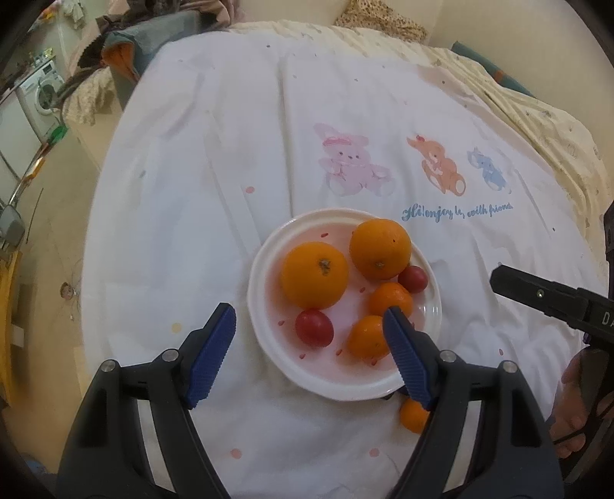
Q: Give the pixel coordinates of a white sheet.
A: (192, 154)
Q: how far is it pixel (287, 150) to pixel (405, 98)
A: 37.2 cm
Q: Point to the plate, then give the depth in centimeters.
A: (265, 269), 21.5 cm
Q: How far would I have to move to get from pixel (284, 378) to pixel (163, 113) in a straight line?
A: 37.8 cm
